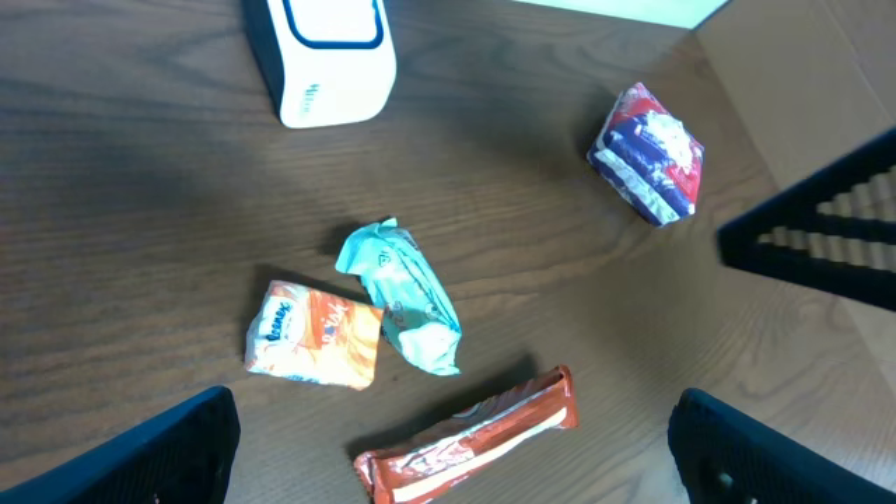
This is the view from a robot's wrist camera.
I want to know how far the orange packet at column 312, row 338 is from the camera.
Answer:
10.6 in
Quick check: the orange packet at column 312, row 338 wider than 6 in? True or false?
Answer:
False
